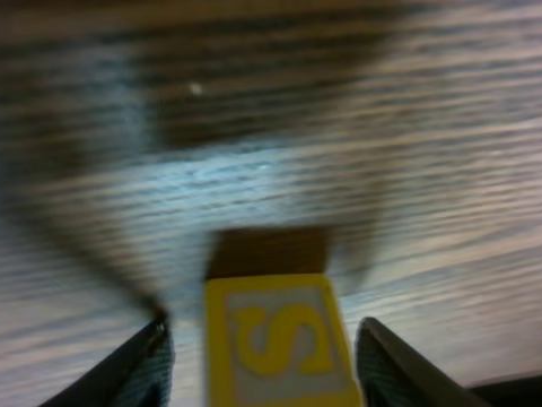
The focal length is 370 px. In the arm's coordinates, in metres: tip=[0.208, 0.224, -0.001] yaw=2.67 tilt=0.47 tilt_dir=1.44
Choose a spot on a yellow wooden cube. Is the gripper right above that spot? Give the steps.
Yellow wooden cube: pixel (279, 361)
Where the gripper would land: (257, 311)
Gap right in the picture ≈ 0.002 m
Gap up in the picture ≈ 0.018 m (measured in the arm's xy plane; from this camera angle, the point appears below the landing spot)
Picture right, in the arm's axes = (cos(yaw), sin(yaw)) = (cos(2.67), sin(2.67)) = (-0.891, 0.454)
Picture up, in the arm's axes = (-sin(yaw), cos(yaw)) = (-0.454, -0.891)
Move = gap right × picture right + gap up × picture up = 0.002 × (-0.891, 0.454) + 0.018 × (-0.454, -0.891) = (-0.010, -0.015) m
Goal = tip + move = (0.208, 0.224) + (-0.010, -0.015) = (0.198, 0.209) m
Length of the move = √((-0.010)² + (-0.015)²) = 0.018 m
Lined up (within 0.02 m)? 0.018 < 0.02, so yes
